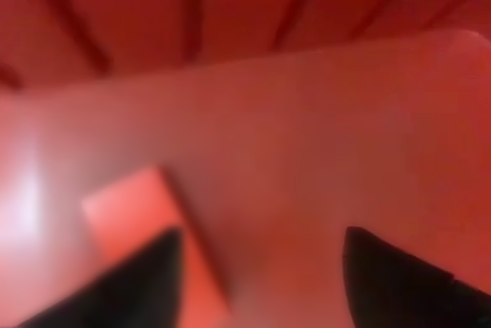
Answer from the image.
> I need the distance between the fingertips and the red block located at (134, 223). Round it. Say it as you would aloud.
six centimetres
